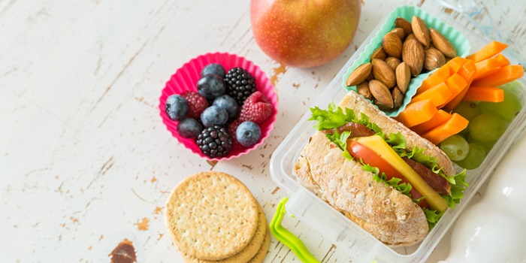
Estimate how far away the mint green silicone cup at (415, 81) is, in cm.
50.5
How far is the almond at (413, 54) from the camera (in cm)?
48.9
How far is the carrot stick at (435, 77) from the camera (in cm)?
47.4
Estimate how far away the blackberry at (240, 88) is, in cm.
50.9
